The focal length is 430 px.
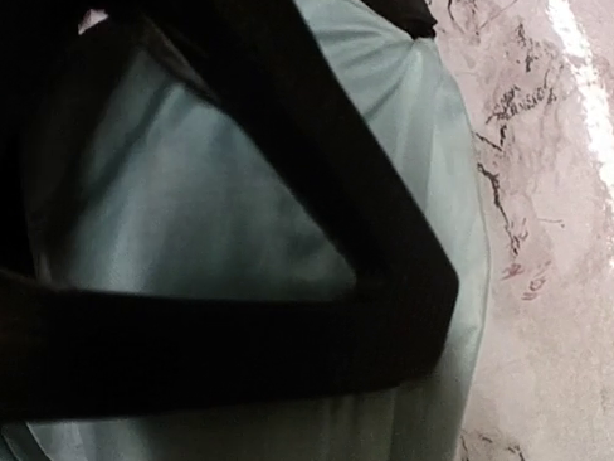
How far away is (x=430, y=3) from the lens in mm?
95

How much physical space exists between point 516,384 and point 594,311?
0.080 feet

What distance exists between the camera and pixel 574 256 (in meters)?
0.08

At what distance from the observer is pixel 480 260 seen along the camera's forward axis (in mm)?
86

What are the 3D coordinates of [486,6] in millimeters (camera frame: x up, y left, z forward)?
(55, -45, 89)

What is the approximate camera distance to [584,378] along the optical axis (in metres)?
0.08

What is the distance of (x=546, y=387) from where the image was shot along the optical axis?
0.08 metres

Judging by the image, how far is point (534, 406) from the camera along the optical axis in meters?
0.08

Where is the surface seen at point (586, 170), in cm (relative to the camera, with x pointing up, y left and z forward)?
(1.3, -6.3, 8.0)

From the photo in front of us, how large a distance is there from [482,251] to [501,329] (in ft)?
0.06

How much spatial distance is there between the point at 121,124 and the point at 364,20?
0.06 m

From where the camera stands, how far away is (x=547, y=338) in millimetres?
83

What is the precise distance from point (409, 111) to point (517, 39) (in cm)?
3.3

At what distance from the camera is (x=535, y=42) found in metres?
0.09

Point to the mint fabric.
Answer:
[215, 203]
